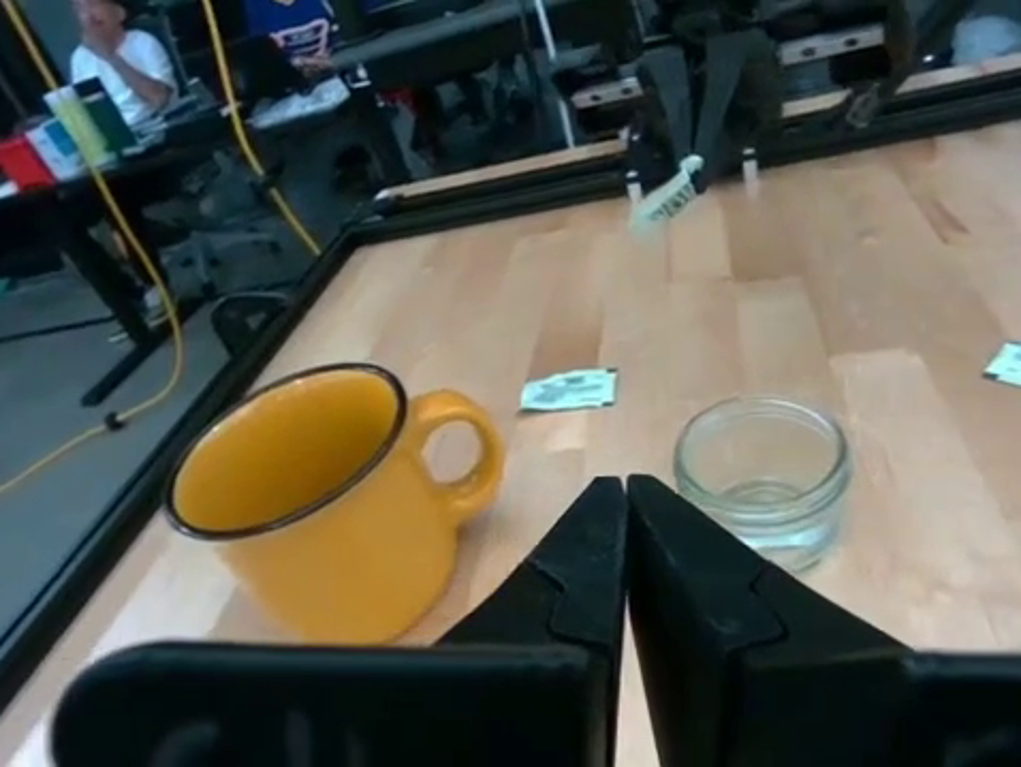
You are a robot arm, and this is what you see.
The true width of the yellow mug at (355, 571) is 13 centimeters.
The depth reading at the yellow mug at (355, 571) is 29 centimeters.
